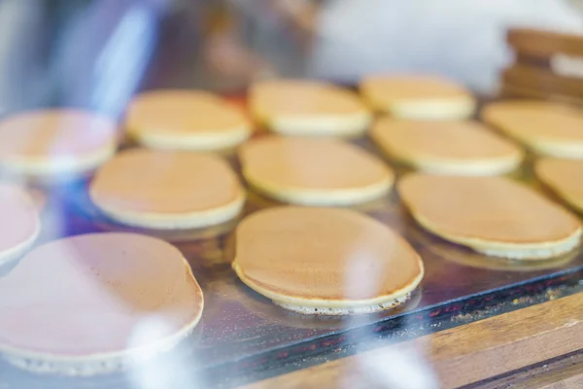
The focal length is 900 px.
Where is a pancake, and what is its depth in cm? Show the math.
Position in the image: (325, 260)
Opposite edges: (236, 246), (421, 275)
Size in the image = sqrt((421 - 236)**2 + (275 - 246)**2) = 187 px
True size ~ 9.5 cm
Distance from the camera = focal length * true size / size in the image = 900 * 9.5 / 187 = 45.7 cm
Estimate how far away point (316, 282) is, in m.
0.438
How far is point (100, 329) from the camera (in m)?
0.394
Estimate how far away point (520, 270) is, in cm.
47.4
